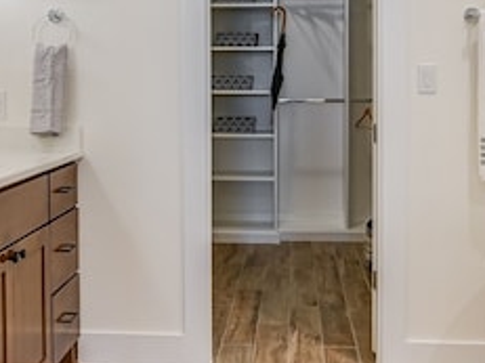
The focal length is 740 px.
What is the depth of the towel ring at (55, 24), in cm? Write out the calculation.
Opposite edges: (33, 29), (77, 29)
Physical size ≈ 17.6 cm
Size in the image = 77 - 33 = 44 px
Depth = focal length · physical size / size in the image = 740 · 17.6 / 44 = 296.0 cm
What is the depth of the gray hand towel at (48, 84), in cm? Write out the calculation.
Opposite edges: (52, 44), (47, 136)
Physical size ≈ 35.9 cm
Size in the image = √((52 - 47)² + (136 - 44)²) = 92 px
Depth = focal length · physical size / size in the image = 740 · 35.9 / 92 = 288.8 cm
